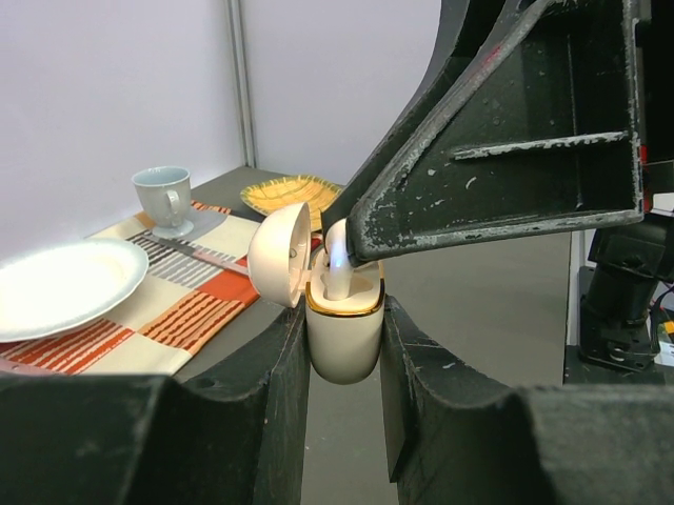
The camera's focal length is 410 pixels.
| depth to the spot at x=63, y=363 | 42.1 centimeters |
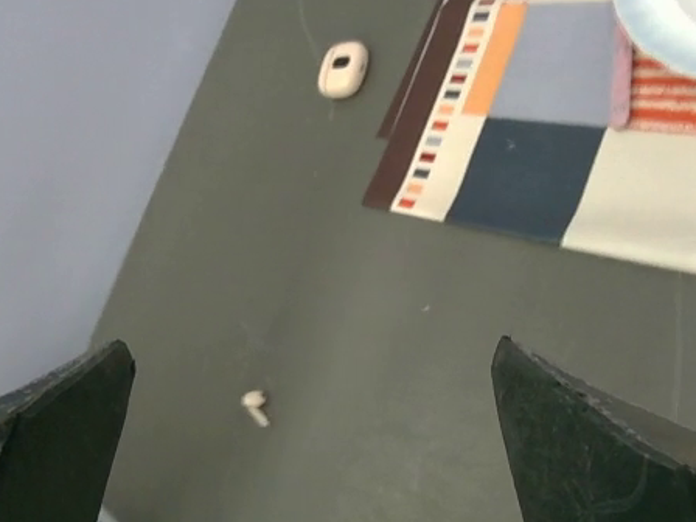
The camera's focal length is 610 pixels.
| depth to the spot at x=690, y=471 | 7.6 centimeters |
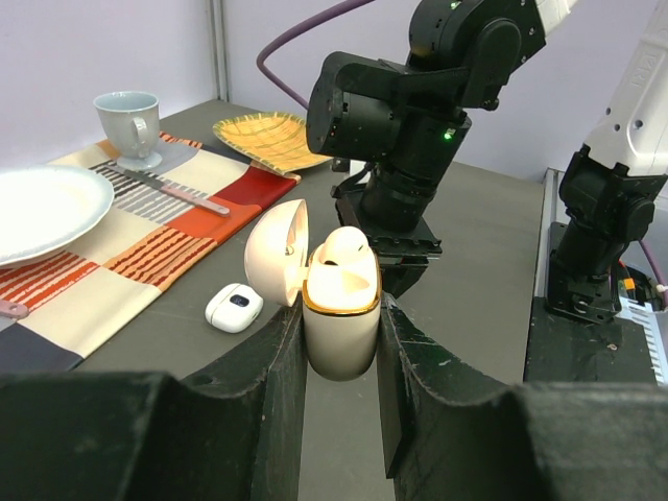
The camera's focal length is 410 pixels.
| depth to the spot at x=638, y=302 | 47.2 centimeters |
